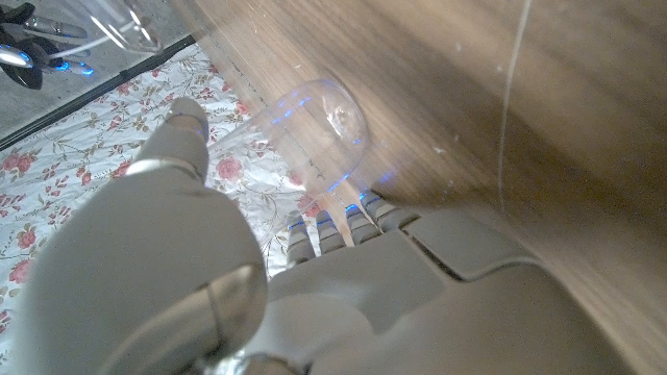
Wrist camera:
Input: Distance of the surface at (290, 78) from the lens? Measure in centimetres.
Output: Along the camera's viewing axis, the surface at (290, 78) is 21.5 cm out.
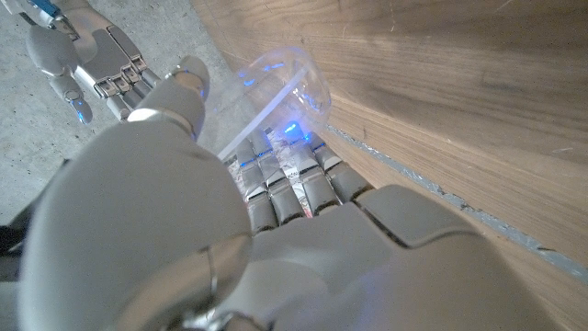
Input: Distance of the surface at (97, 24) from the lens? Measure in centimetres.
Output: Along the camera's viewing axis, the surface at (97, 24) is 30.0 cm out.
